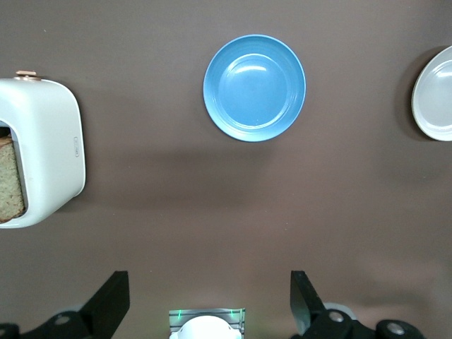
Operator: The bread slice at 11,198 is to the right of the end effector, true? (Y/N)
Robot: N
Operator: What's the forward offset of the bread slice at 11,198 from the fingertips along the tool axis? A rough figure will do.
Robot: 23 cm
